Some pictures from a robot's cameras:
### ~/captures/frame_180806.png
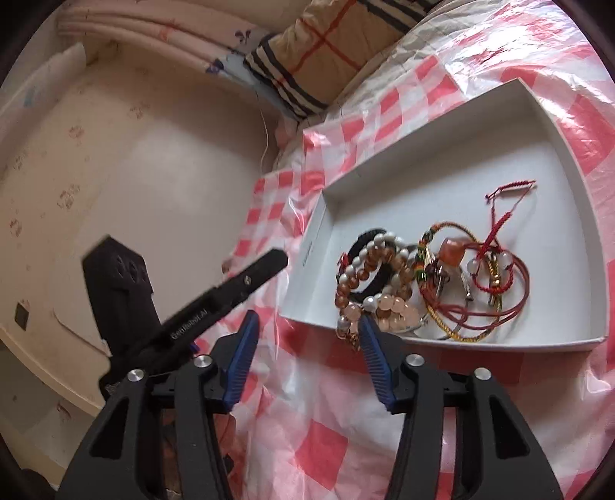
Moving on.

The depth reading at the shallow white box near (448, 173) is 171 millimeters.
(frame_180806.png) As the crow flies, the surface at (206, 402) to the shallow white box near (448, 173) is 225 millimeters.
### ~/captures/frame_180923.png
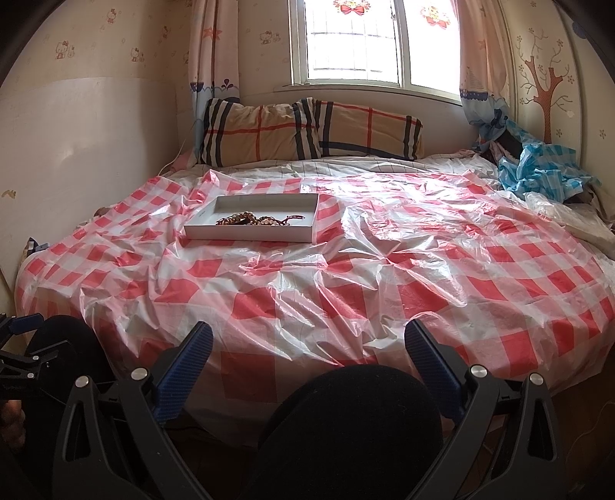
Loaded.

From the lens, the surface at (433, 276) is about 293 millimeters away.
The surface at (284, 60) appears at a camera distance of 1004 millimeters.
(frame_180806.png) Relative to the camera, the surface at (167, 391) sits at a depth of 66 millimeters.
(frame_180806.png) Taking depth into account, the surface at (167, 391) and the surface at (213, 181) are 972 millimeters apart.
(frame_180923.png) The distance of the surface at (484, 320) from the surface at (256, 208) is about 565 millimeters.
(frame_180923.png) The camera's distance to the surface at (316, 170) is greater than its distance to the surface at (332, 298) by 684 millimeters.
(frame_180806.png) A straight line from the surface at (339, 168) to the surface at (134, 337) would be 445 millimeters long.
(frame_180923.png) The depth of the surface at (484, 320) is 210 millimeters.
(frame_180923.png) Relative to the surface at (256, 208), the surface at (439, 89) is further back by 469 millimeters.
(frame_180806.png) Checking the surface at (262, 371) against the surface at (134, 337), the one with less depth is the surface at (134, 337).
